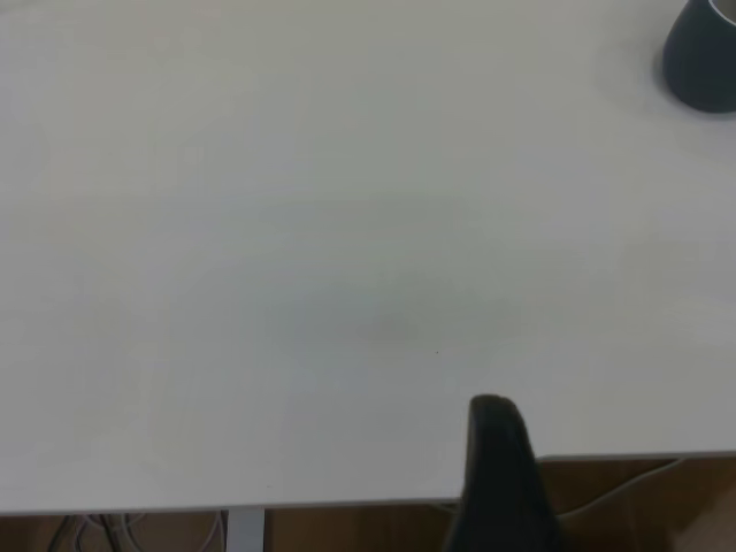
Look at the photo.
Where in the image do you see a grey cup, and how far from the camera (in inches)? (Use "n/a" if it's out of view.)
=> (704, 69), 21.1 inches
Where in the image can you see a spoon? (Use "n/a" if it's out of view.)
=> n/a
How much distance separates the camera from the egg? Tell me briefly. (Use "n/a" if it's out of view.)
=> n/a
